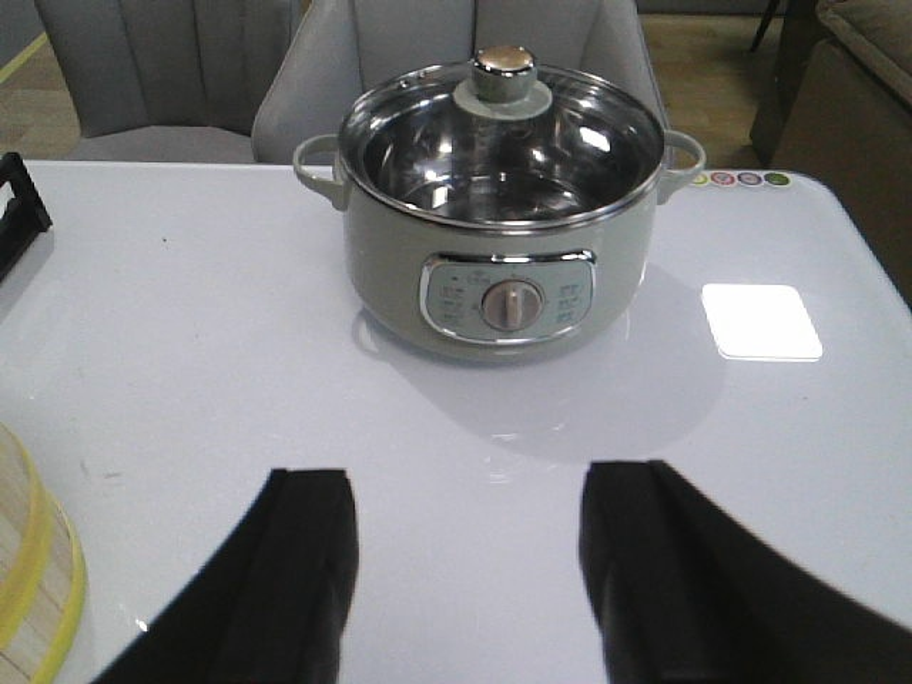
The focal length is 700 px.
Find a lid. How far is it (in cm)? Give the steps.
Position in the image: (508, 110)
Endpoints: (342, 123), (661, 153)
Size in the image = sqrt((661 - 342)^2 + (153 - 123)^2) = 320 px
Physical size: about 23.3 cm
Distance = focal length * physical size / size in the image = 700 * 23.3 / 320 = 51.0 cm
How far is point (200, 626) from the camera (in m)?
0.08
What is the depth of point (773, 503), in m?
0.46
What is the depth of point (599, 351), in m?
0.56
